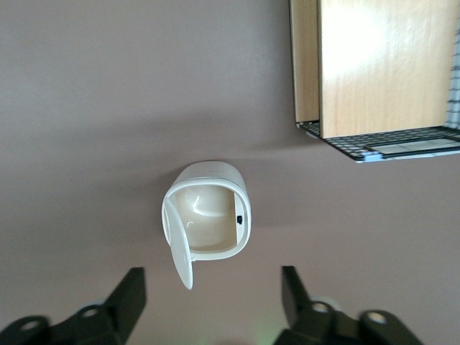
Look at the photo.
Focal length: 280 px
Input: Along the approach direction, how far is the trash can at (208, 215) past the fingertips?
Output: 383 mm
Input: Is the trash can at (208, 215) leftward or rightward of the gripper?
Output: Left
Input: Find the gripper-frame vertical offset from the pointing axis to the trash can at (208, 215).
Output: Down: 81 mm
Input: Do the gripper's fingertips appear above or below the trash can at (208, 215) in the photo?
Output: Below
